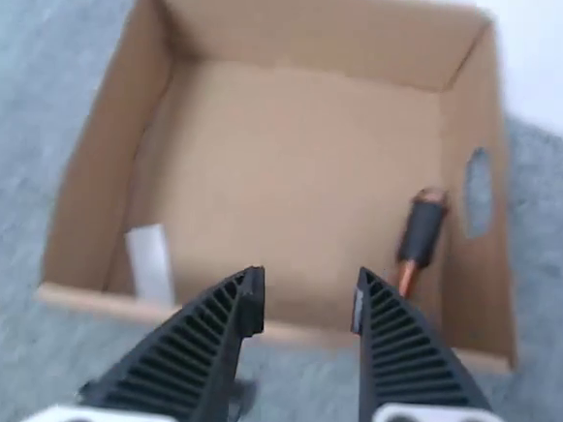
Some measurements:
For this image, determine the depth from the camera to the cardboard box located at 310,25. The range from the camera to the cardboard box located at 310,25 is 25.1 centimetres.
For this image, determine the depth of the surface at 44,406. The range from the camera to the surface at 44,406 is 21.7 centimetres.
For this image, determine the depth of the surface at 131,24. The range from the camera to the surface at 131,24 is 23.0 centimetres.
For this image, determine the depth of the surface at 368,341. The range from the camera to the surface at 368,341 is 9.8 centimetres.
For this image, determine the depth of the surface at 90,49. The range from the camera to the surface at 90,49 is 29.1 centimetres.
